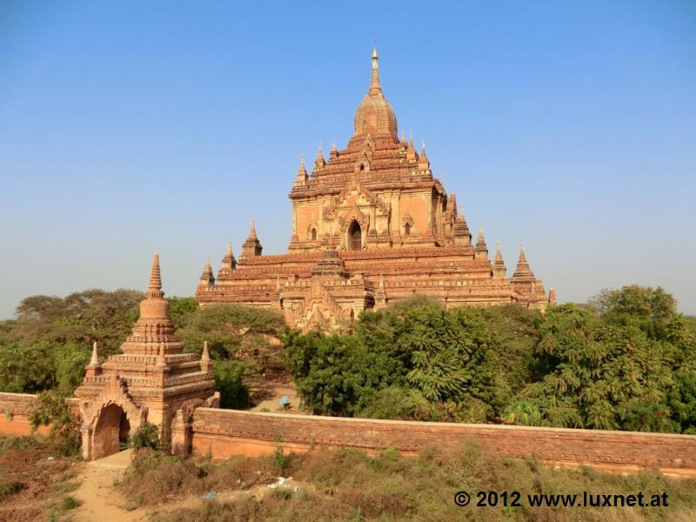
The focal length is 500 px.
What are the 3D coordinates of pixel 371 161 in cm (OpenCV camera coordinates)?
(214, -891, 4491)

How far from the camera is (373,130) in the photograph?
4797 centimetres

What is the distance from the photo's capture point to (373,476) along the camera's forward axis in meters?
13.0

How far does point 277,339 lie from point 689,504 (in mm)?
21679

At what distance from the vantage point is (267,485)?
1339 centimetres

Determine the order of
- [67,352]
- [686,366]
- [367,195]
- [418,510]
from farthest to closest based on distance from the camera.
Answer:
1. [367,195]
2. [67,352]
3. [686,366]
4. [418,510]

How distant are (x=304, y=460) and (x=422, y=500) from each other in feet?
13.2

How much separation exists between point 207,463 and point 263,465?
1.91m

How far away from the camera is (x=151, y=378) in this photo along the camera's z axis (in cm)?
1540

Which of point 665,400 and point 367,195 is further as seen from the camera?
point 367,195

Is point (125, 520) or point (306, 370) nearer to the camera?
point (125, 520)

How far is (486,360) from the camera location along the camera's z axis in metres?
18.4

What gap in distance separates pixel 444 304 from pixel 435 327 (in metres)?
12.2

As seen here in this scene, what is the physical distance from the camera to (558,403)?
1595 centimetres

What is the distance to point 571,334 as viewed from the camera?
54.6 feet

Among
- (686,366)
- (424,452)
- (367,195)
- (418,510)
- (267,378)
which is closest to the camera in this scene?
(418,510)

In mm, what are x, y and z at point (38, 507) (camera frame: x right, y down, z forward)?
(-7539, 6012, 12242)

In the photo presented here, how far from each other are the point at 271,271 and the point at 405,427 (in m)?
26.7

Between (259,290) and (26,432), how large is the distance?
777 inches

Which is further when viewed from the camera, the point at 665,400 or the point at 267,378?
the point at 267,378

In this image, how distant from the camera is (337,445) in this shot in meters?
14.3

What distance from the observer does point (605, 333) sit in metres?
16.2

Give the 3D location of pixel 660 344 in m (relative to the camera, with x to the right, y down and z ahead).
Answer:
(10.88, 2.89, 17.47)
